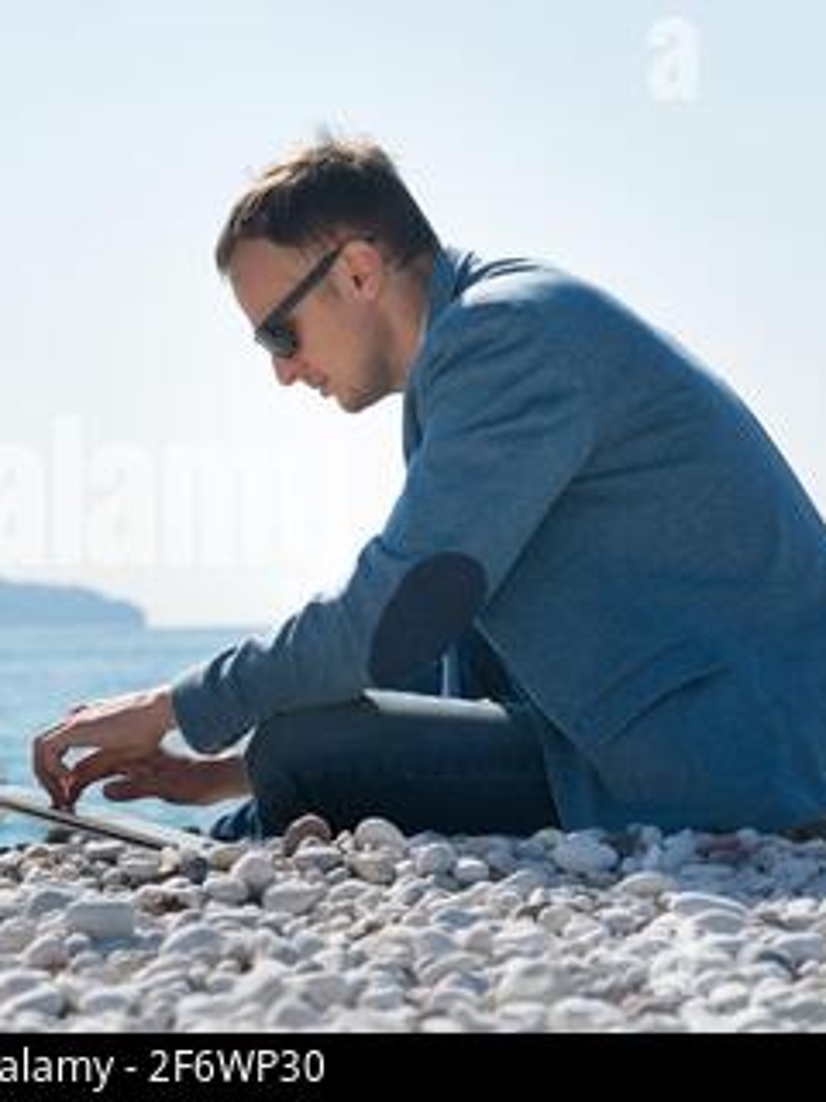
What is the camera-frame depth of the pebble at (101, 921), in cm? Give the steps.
Edges: (64, 919), (137, 919)
Actual span across the view ~ 9.8 cm
Span in the image = 137 - 64 = 73 px
Focal length ~ 2780 px
Distance from the camera = focal length * actual span / span in the image = 2780 * 9.8 / 73 = 373.2 cm
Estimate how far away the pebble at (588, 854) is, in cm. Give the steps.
Edges: (553, 845), (618, 861)
Actual span across the view ~ 10.5 cm
Span in the image = sqrt((618 - 553)**2 + (861 - 845)**2) = 67 px
Distance from the camera = focal length * actual span / span in the image = 2780 * 10.5 / 67 = 435.7 cm
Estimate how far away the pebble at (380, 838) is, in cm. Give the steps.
Edges: (353, 833), (405, 837)
Actual span across the view ~ 8.3 cm
Span in the image = sqrt((405 - 353)**2 + (837 - 833)**2) = 52 px
Distance from the camera = focal length * actual span / span in the image = 2780 * 8.3 / 52 = 443.7 cm
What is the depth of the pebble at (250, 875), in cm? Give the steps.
Edges: (237, 882), (270, 855)
Actual span across the view ~ 6.4 cm
Span in the image = sqrt((270 - 237)**2 + (882 - 855)**2) = 43 px
Distance from the camera = focal length * actual span / span in the image = 2780 * 6.4 / 43 = 413.8 cm
